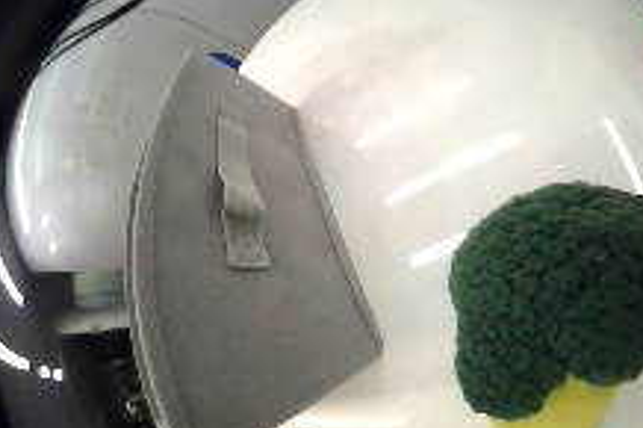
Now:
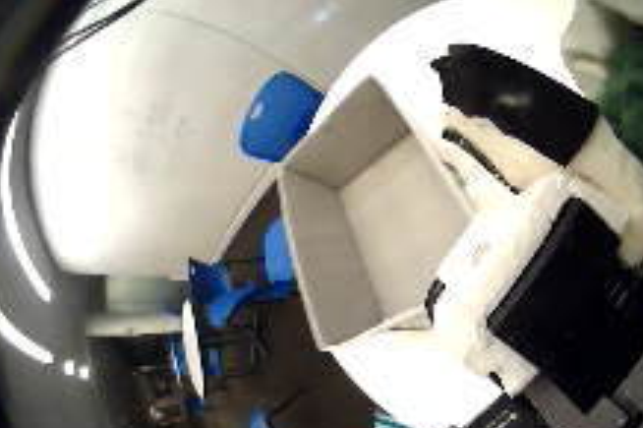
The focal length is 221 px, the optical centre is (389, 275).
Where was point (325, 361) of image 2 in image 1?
hidden
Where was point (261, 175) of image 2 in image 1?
hidden
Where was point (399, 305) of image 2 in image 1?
hidden
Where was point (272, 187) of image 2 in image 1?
hidden
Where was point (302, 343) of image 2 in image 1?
hidden
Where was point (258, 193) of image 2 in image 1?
hidden
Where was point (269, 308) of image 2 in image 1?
hidden
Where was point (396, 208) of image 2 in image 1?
hidden
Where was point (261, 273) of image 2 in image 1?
hidden
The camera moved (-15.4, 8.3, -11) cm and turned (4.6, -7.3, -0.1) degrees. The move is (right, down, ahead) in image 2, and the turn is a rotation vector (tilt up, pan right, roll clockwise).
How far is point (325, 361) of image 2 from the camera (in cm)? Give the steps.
Same point in image 1: hidden, so can't triangulate
Estimated depth ≈ 163.6 cm
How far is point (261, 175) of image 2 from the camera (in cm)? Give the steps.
Same point in image 1: hidden, so can't triangulate
Estimated depth ≈ 209.9 cm
